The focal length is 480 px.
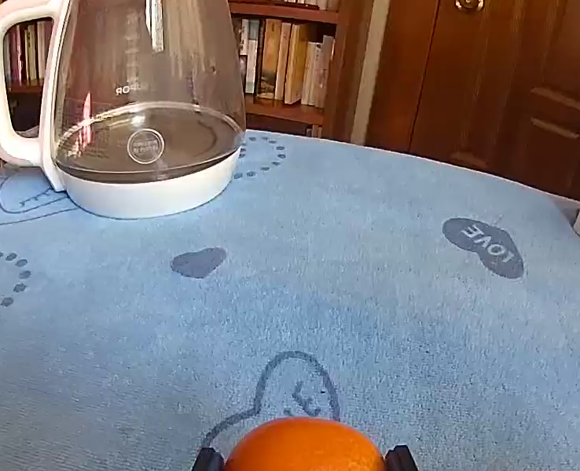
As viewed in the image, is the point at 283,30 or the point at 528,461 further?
the point at 283,30

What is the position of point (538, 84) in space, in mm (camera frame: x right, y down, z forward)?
(652, -438, 1141)

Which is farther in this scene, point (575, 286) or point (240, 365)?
point (575, 286)

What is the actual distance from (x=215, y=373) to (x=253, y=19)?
3.715ft

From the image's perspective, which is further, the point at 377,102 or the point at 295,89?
the point at 377,102

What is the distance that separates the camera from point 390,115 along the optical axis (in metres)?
1.336

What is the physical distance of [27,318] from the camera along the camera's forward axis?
230 millimetres

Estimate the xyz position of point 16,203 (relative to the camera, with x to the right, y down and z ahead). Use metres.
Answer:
(-0.206, -0.033, 0.328)

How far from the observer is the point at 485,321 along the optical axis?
0.272 m

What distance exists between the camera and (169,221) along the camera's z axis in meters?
0.326

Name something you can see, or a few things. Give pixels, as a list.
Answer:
- glass kettle (143, 85)

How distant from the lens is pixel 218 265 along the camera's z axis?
11.30 inches

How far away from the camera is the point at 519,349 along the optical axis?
25.2 centimetres

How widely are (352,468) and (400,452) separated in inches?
0.57

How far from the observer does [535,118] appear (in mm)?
1183

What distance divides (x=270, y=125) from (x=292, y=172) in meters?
0.917

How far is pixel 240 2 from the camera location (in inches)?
44.23

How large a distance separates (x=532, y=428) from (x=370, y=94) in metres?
1.233
